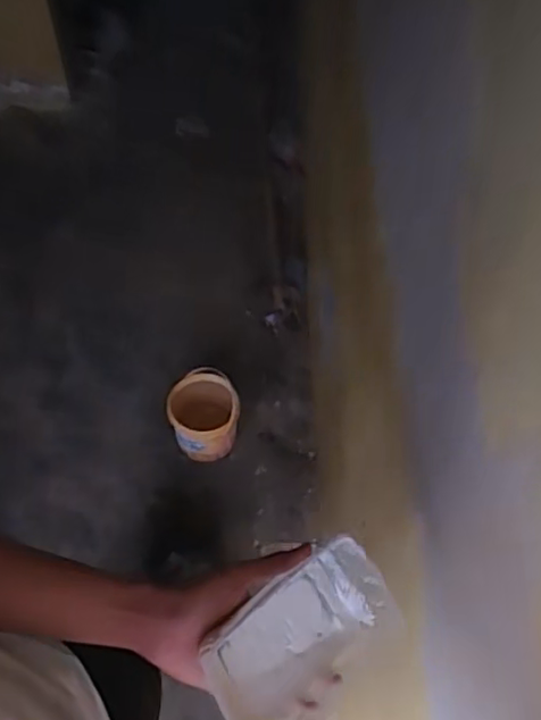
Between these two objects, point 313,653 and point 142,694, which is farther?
point 142,694

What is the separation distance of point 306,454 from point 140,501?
0.393m

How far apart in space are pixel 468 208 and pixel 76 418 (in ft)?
3.357

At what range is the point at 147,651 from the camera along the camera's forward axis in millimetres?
497

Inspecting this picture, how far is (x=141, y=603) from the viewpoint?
48.8 centimetres

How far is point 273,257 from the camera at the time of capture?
5.907 ft

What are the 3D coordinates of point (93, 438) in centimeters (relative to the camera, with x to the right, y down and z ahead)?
(-41.2, 19.0, 159.8)

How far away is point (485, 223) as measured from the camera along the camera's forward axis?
0.935 meters

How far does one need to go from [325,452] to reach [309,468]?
5.8cm

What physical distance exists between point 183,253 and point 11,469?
2.259 ft

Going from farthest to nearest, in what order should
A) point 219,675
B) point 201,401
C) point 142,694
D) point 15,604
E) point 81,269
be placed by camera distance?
point 81,269 → point 201,401 → point 142,694 → point 219,675 → point 15,604

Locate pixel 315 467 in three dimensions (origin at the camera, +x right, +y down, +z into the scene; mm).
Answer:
(99, 246, 1542)

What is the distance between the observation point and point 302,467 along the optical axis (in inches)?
61.62

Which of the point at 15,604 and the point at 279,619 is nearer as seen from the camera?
the point at 15,604

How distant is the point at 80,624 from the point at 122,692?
1.352 feet

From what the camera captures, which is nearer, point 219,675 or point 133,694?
point 219,675

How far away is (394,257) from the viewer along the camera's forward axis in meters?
1.091

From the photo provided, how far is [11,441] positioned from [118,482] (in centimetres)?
28.0

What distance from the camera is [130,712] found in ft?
2.669

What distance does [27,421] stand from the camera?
5.326 ft

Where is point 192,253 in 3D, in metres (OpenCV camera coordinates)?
(-0.202, -0.260, 1.834)

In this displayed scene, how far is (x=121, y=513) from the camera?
5.030 ft

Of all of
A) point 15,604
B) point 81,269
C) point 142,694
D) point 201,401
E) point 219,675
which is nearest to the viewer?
point 15,604
